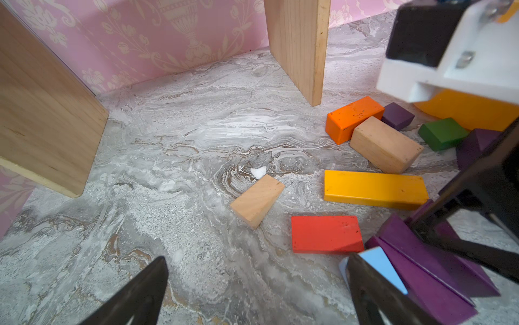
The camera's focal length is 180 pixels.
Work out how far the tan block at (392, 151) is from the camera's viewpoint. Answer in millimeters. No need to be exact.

182 millimetres

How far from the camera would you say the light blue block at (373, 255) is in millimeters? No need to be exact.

138 millimetres

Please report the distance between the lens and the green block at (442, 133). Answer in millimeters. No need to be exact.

199 millimetres

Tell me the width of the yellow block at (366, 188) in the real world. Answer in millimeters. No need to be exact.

31 millimetres

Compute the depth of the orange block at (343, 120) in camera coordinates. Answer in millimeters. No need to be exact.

218 millimetres

